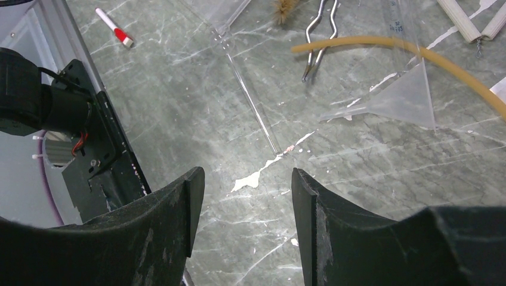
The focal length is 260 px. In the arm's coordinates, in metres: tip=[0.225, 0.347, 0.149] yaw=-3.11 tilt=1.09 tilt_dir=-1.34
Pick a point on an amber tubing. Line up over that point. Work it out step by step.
Amber tubing: at (359, 40)
Spot straight below the gripper: (297, 181)
Error right in the image ≈ 0.072 m
Error up in the image ≈ 0.144 m
Image right, in the arm's axes = (cos(yaw), sin(yaw)) = (cos(-3.11), sin(-3.11)) = (-1.000, -0.032)
Image up, in the arm's axes = (-sin(yaw), cos(yaw)) = (0.032, -1.000)
Move = error right * image right + error up * image up = 0.072 * (-1.000, -0.032) + 0.144 * (0.032, -1.000) = (-0.067, -0.146) m
Target = tip + move = (0.225, 0.347) + (-0.067, -0.146) = (0.158, 0.201) m
Distance to move = sqrt((-0.067)^2 + (-0.146)^2) = 0.161 m
Lined up to begin with (within 0.02 m)? 0.161 >= 0.02, so no
